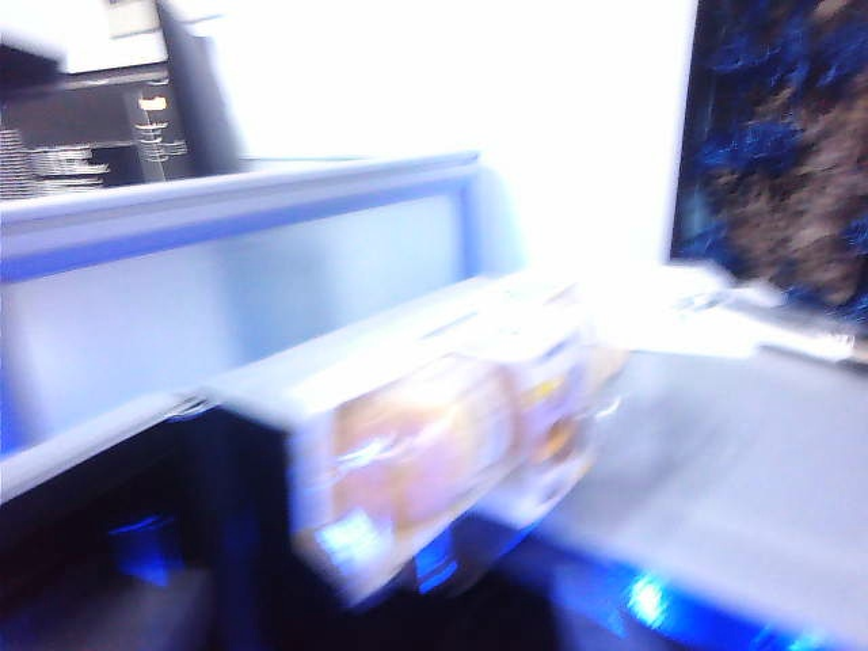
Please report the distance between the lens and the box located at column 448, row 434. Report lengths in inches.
about 7.5 inches
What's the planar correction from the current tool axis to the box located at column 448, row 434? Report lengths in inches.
right by 0.4 inches; down by 1.9 inches
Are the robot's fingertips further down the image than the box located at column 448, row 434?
yes
